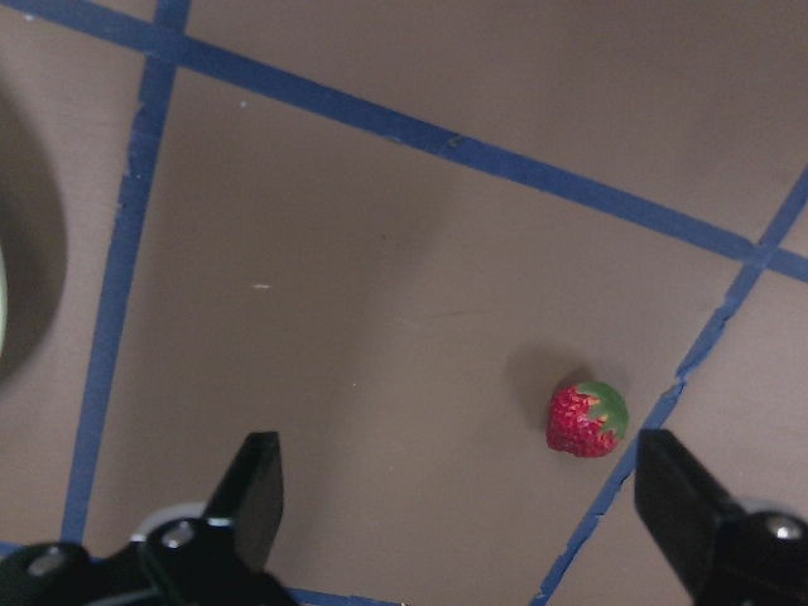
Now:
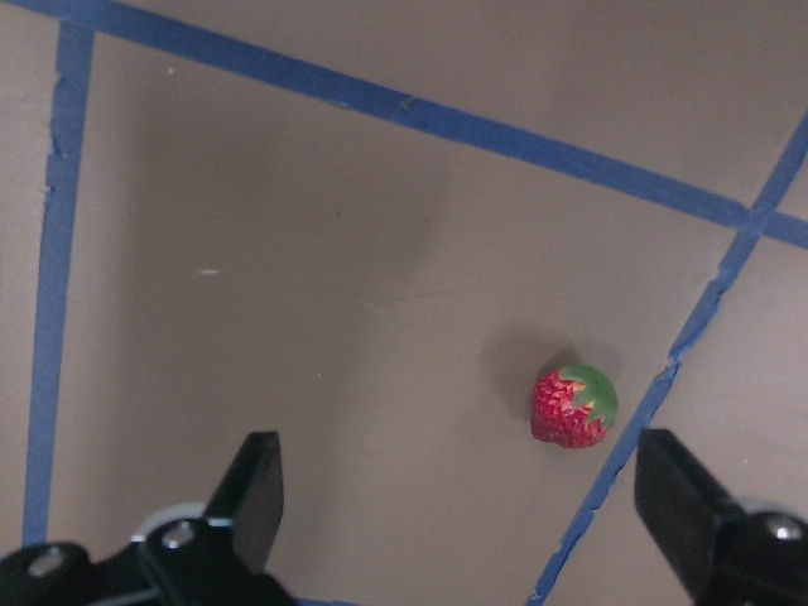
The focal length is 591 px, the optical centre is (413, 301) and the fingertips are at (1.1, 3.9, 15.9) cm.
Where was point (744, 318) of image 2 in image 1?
[744, 343]
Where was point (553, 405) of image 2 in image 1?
[569, 417]
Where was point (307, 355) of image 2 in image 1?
[344, 365]
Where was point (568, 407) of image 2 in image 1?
[584, 419]
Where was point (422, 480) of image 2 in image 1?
[440, 483]
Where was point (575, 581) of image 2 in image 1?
[578, 581]
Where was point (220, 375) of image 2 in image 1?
[262, 382]
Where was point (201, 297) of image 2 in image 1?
[251, 309]
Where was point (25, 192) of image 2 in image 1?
[99, 208]
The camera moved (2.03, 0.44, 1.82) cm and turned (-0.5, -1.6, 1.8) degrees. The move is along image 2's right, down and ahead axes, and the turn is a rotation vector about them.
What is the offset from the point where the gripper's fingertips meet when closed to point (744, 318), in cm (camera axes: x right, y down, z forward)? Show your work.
In image 1: (744, 343)
Lens distortion: small
Without the rotation = (744, 343) rotated by (0.5, 1.6, -1.8) degrees = (767, 328)
Shift in x = 767 - 744 = 23 px
Pixels from centre = 767 - 413 = 354 px
Depth = (focal length · move right - pixels from centre · move ahead) / shift = (591 · 2.03 - 354 · 1.82) / 23 = (1199.73 - 644.28) / 23 = 555.45 / 23 = 24.2 cm
Right of the camera = (x - centre x) · depth / focal length = (744 - 413) · 24.2 / 591 = 13.6 cm
Down from the camera = (y - centre y) · depth / focal length = (318 - 301) · 24.2 / 591 = 0.7 cm
Offset = (right, down, depth) - fingertips = (13.6, 0.7, 24.2) - (1.1, 3.9, 15.9) = (12.5, -3.2, 8.3) cm
If I closed now, would that point be between the fingertips? no
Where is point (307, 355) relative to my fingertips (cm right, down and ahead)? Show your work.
In image 1: (344, 365)
Lens distortion: small
Without the rotation = (344, 365) rotated by (0.5, 1.6, -1.8) degrees = (363, 361)
Shift in x = 363 - 307 = 56 px
Pixels from centre = 363 - 413 = -50 px
Depth = (focal length · move right - pixels from centre · move ahead) / shift = (591 · 2.03 - (-50) · 1.82) / 56 = (1199.73 - (-91)) / 56 = 1290.73 / 56 = 23.0 cm
Right of the camera = (x - centre x) · depth / focal length = (307 - 413) · 23.0 / 591 = -4.1 cm
Down from the camera = (y - centre y) · depth / focal length = (355 - 301) · 23.0 / 591 = 2.1 cm
Offset = (right, down, depth) - fingertips = (-4.1, 2.1, 23.0) - (1.1, 3.9, 15.9) = (-5.2, -1.8, 7.1) cm
If I closed now, would that point be between the fingertips? no
